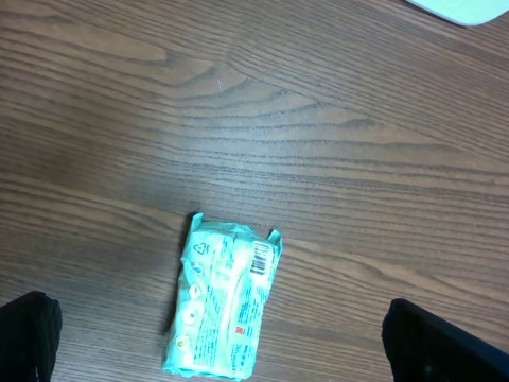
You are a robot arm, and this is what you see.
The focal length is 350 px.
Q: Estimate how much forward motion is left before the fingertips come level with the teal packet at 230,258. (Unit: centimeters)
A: 14.6 centimeters
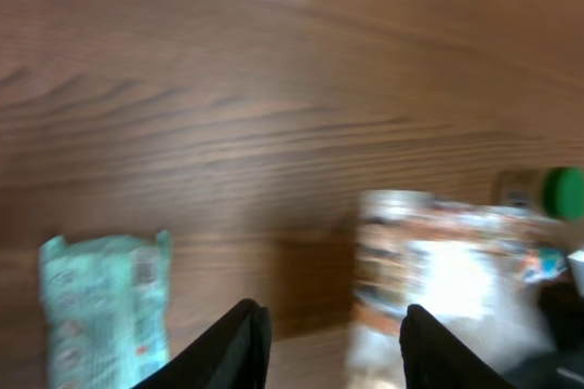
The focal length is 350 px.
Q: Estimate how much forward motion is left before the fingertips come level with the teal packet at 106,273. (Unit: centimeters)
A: 12.0 centimeters
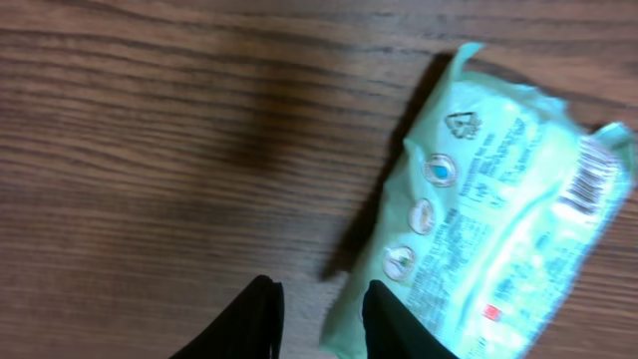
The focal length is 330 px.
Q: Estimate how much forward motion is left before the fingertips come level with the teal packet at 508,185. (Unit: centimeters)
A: 2.4 centimeters
